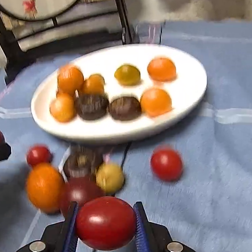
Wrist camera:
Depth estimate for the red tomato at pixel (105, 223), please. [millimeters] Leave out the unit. 93
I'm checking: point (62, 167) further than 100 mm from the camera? Yes
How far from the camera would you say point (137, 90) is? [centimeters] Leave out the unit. 31.3
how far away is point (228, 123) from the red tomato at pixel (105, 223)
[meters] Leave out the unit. 0.196
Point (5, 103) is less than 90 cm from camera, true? Yes
